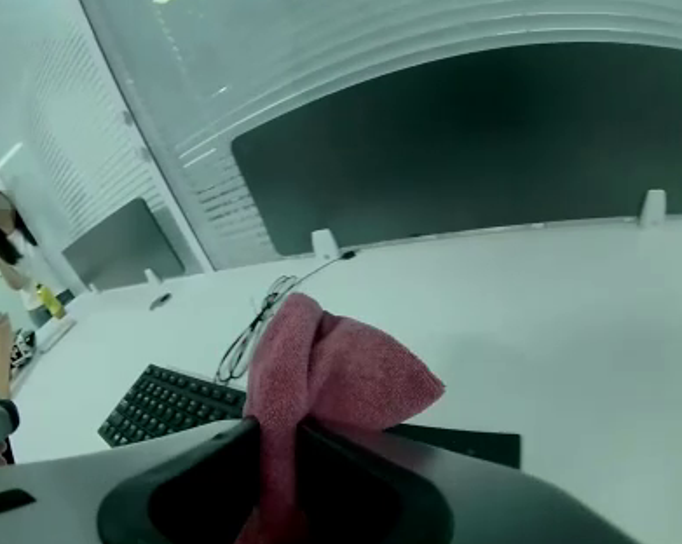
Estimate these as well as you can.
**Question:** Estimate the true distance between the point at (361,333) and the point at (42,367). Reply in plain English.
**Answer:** About 97.1 cm.

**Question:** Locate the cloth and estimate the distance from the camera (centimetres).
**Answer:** (318,356), 10.9 cm

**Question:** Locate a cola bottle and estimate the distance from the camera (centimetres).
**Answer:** I can't tell, because I don't see any cola bottle.

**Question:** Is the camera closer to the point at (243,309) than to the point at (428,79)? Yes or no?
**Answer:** no

